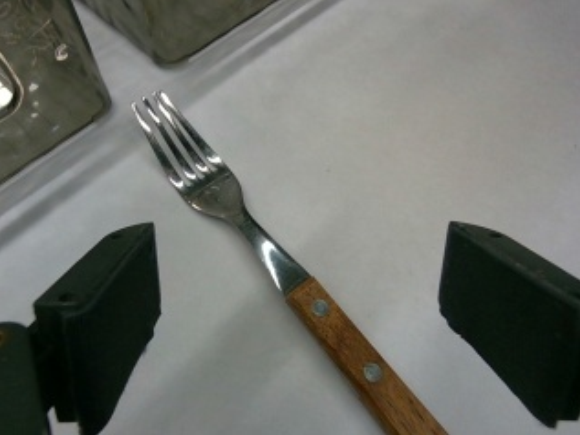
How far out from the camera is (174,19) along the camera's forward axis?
180 mm

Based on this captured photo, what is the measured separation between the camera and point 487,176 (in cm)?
18.7

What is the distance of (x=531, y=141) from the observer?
199 mm

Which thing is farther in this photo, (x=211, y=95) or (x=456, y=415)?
(x=211, y=95)

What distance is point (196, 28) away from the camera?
0.192 meters

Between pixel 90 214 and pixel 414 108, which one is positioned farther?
pixel 414 108

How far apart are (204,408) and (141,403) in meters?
0.021

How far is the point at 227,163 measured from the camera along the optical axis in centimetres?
17.8

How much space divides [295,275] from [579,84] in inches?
7.61

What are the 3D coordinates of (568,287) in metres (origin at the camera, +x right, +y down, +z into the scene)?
(0.047, 0.012, 0.069)

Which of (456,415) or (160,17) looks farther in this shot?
(160,17)

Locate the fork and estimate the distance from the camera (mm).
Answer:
(247, 225), 158 mm

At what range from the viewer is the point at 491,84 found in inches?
8.46

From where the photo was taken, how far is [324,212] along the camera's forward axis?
0.170 meters

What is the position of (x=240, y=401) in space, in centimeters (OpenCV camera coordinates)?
(-1.7, 6.3, 13.4)

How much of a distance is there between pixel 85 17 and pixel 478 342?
0.792 ft

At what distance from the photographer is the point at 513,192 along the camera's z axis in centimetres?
18.4

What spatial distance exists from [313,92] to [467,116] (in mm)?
78
